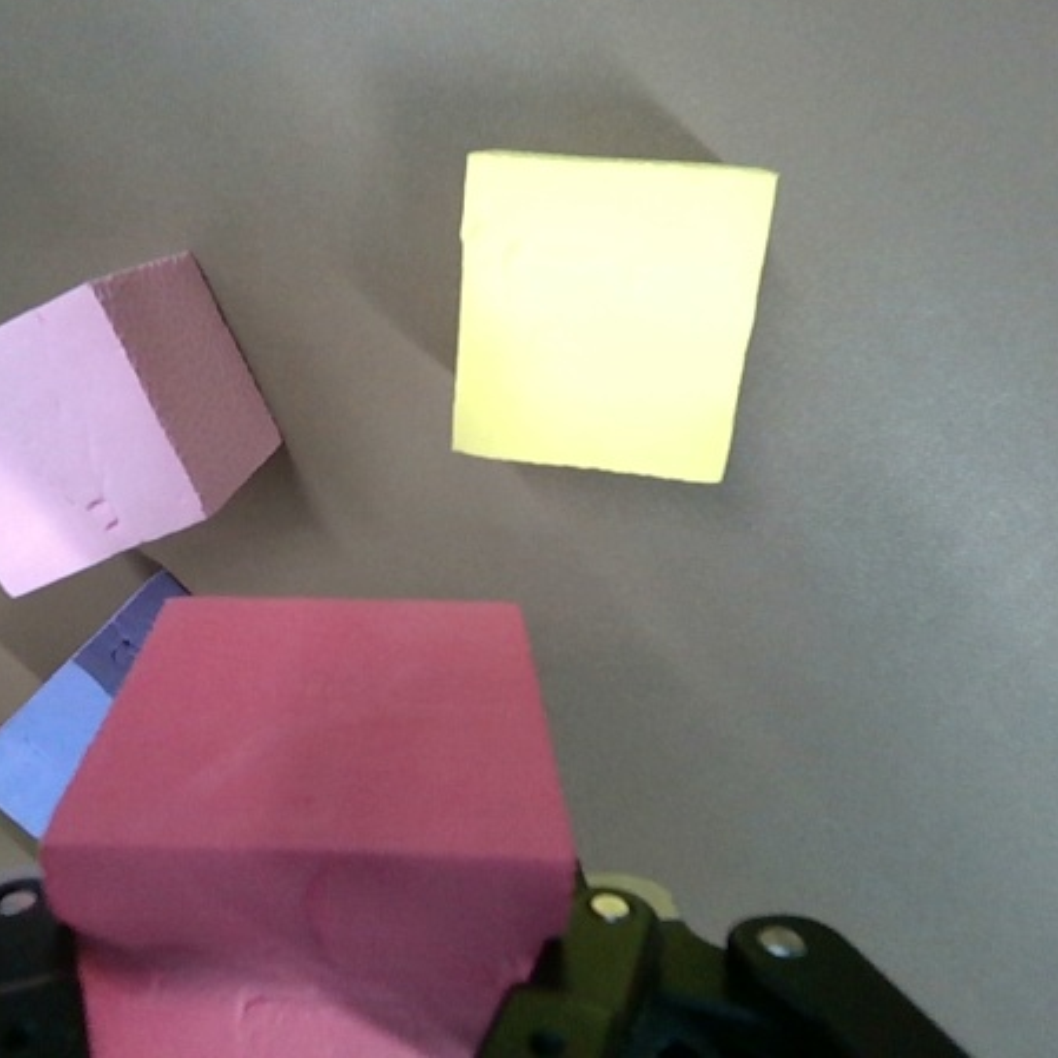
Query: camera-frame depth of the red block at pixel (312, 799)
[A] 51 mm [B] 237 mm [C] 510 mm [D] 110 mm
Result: D
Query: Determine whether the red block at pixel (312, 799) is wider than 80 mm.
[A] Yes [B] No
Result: B
